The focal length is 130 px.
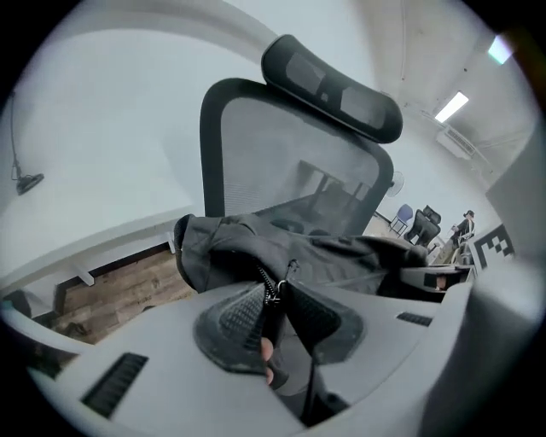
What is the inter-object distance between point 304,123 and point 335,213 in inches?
10.01

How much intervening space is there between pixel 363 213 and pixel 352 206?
0.04 metres

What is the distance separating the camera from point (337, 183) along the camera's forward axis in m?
0.32

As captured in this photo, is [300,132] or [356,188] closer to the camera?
[300,132]

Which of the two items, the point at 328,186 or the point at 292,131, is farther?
the point at 328,186

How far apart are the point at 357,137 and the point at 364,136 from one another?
2.1cm

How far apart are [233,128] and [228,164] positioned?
7.5 centimetres

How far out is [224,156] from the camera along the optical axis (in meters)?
0.25

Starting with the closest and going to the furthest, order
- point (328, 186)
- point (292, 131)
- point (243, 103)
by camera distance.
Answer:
1. point (243, 103)
2. point (292, 131)
3. point (328, 186)

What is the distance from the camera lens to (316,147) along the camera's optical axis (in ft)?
0.89

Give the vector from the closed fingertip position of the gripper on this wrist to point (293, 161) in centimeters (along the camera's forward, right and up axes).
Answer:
(16.9, 3.9, 18.1)

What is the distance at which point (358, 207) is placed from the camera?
0.35 metres

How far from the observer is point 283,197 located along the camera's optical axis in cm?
31.3

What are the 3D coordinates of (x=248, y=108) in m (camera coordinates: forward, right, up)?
(0.214, -0.049, 0.221)

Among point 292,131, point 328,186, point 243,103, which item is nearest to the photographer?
point 243,103

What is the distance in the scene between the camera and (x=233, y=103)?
0.20 meters

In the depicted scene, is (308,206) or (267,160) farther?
(308,206)

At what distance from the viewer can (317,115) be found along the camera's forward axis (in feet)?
0.77

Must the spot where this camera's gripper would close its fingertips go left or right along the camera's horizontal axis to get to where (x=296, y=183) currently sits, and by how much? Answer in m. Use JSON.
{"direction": "right", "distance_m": 0.050}

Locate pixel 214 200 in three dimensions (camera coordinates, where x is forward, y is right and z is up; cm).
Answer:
(26.7, -12.8, 3.7)

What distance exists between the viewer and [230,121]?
218mm

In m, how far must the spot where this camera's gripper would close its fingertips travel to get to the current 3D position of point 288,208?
0.23

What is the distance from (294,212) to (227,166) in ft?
0.65

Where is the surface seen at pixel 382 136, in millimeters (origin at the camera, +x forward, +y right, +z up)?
(242, 287, 210)

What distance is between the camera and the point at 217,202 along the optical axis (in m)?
0.27

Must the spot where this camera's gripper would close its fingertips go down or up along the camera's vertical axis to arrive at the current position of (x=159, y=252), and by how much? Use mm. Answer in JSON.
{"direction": "down", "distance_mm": 210}

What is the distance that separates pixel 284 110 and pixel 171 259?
104.9 cm
